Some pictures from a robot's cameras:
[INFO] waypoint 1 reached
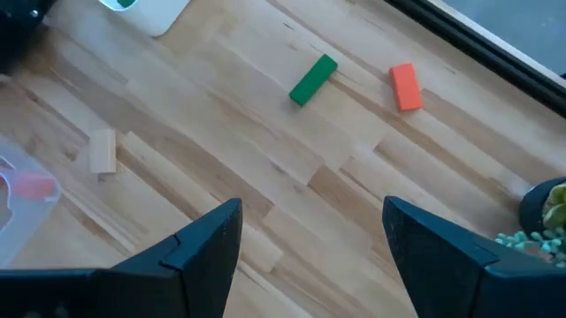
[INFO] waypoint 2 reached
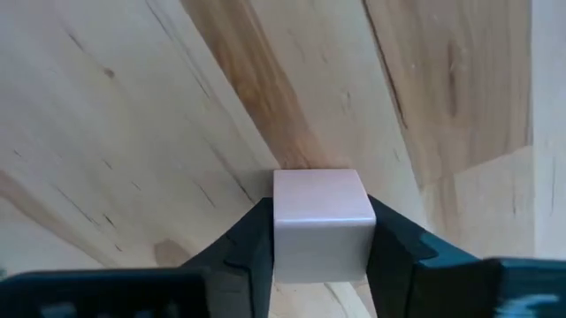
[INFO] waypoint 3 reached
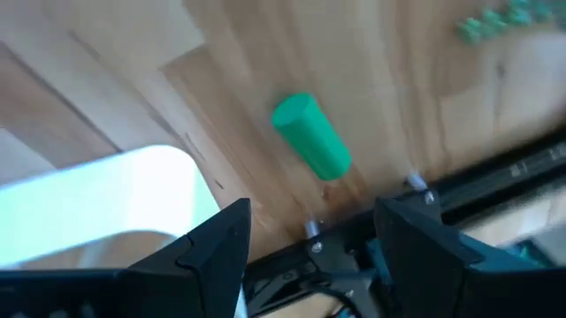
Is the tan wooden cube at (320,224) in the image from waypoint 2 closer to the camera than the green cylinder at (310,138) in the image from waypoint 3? Yes.
